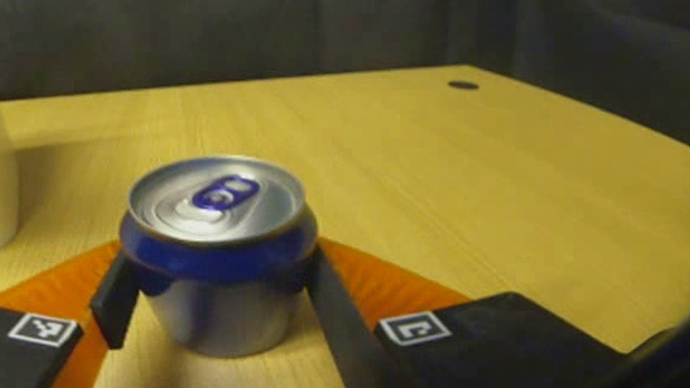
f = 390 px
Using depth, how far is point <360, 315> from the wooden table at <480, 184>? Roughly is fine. 28 centimetres
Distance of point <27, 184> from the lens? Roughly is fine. 27 centimetres
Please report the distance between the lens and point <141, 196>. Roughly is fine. 12 centimetres
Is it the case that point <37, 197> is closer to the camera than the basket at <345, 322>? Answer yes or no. No basket in view, so I can't say.
